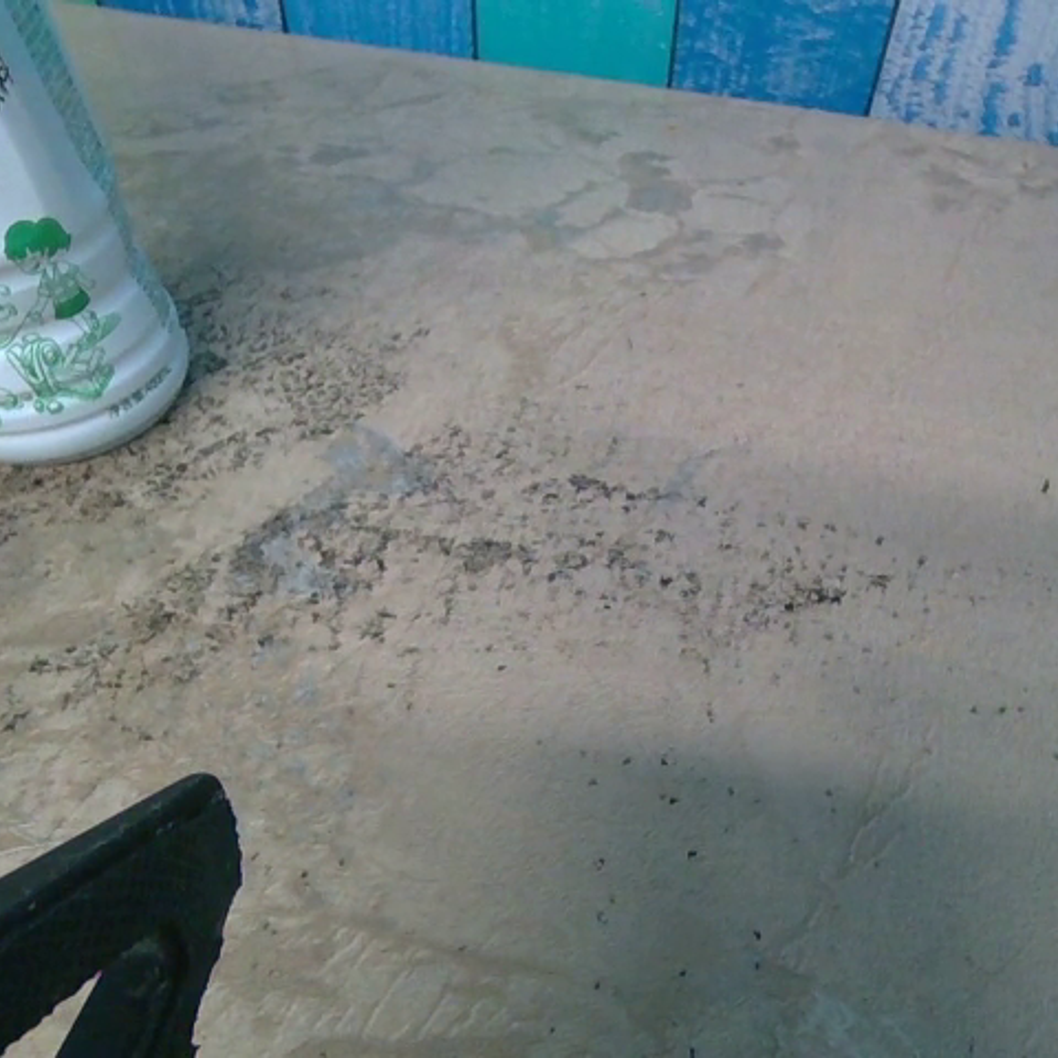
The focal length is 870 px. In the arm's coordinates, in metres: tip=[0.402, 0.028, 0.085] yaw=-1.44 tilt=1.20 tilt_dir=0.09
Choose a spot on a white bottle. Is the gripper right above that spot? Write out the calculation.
White bottle: pixel (62, 347)
Going straight down, the gripper lands at: (618, 993)
Gap right in the picture ≈ -0.135 m
Gap up in the picture ≈ 0.124 m
Picture right, in the arm's axes = (cos(yaw), sin(yaw)) = (cos(-1.44), sin(-1.44)) = (0.130, -0.991)
Picture up, in the arm's axes = (-sin(yaw), cos(yaw)) = (0.991, 0.130)
Move = gap right * picture right + gap up * picture up = -0.135 * (0.130, -0.991) + 0.124 * (0.991, 0.130) = (0.105, 0.150) m
New position = tip + move = (0.402, 0.028) + (0.105, 0.150) = (0.507, 0.178) m
Length of the move = sqrt(0.105^2 + 0.150^2) = 0.183 m
Lined up (within 0.02 m)? 0.183 >= 0.02, so no
